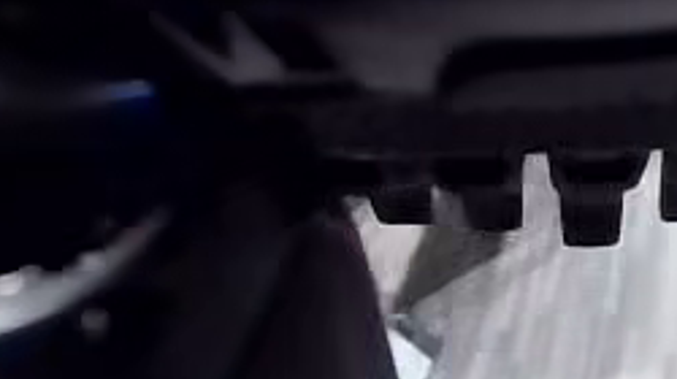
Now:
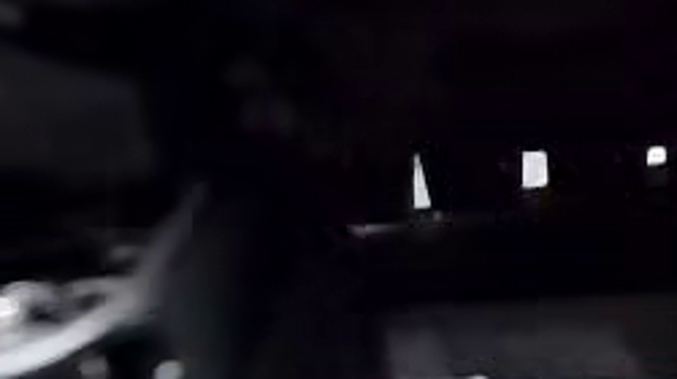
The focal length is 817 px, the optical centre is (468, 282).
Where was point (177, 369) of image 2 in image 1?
moved
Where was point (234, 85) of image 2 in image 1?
on the gripper
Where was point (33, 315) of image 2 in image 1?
on the gripper
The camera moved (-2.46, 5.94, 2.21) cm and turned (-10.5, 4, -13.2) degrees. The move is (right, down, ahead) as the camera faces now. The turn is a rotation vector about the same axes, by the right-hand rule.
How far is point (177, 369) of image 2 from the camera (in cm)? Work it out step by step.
In image 1: it moved, so can't triangulate
Depth by eye ≈ 5.4 cm
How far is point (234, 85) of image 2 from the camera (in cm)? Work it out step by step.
In image 1: it moves with the camera, so can't triangulate
Depth by eye ≈ 6.1 cm
